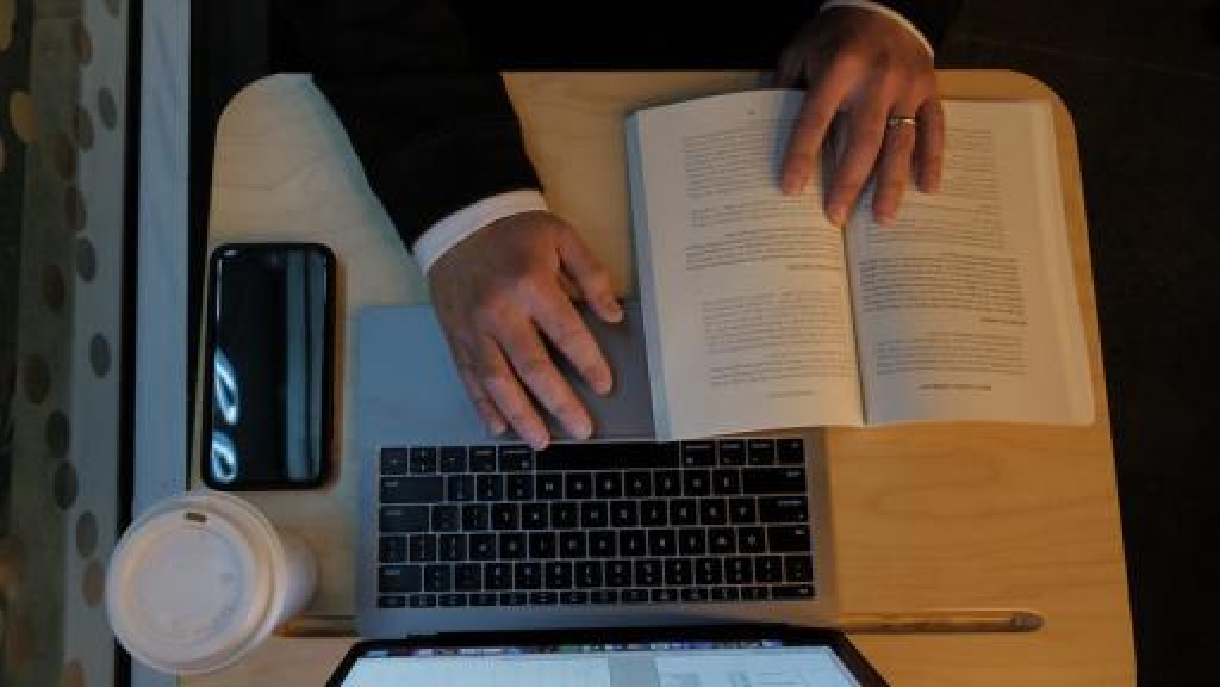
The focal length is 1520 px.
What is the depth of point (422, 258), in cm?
96.3
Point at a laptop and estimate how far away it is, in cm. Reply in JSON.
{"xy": [570, 504], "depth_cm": 93.1}
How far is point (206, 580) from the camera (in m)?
0.831
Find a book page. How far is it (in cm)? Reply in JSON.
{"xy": [737, 273], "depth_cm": 94.4}
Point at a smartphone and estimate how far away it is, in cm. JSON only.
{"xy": [268, 366], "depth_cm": 95.1}
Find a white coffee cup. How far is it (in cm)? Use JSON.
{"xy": [203, 583], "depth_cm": 83.0}
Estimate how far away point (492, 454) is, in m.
0.940
